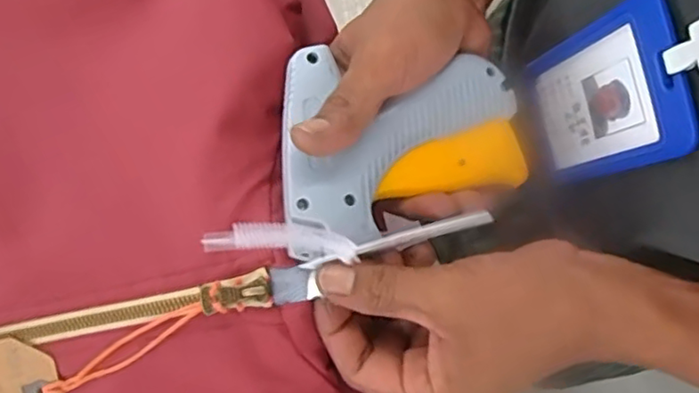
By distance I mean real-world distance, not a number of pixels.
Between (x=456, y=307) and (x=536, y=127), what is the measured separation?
142mm

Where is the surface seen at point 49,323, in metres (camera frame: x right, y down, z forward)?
(-0.148, 0.063, 0.308)

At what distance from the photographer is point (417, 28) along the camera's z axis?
27.2cm

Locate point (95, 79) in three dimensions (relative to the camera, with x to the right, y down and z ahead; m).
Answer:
(-0.129, -0.059, 0.315)

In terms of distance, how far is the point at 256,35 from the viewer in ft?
1.04

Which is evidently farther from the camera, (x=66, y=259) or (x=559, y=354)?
(x=66, y=259)

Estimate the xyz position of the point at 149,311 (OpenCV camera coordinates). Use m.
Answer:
(-0.095, 0.055, 0.297)

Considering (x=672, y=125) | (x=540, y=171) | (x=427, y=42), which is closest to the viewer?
(x=672, y=125)

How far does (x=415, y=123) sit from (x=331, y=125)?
49 mm

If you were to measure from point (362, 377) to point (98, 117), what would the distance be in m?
0.18

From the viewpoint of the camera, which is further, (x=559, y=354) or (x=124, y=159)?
(x=124, y=159)

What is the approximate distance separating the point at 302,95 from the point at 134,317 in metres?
0.13

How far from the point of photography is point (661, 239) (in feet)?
0.87

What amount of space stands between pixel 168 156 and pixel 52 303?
0.300ft

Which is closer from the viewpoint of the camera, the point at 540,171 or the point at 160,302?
the point at 160,302

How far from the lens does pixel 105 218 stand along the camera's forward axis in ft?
0.99

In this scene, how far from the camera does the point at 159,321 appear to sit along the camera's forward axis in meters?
0.29

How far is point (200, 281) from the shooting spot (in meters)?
0.29

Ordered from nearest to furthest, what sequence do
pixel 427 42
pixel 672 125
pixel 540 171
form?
pixel 672 125
pixel 427 42
pixel 540 171

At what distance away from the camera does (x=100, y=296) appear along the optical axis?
11.86 inches

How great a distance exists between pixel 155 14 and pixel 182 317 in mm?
157

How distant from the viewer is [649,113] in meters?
0.26

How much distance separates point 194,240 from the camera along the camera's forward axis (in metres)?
0.30
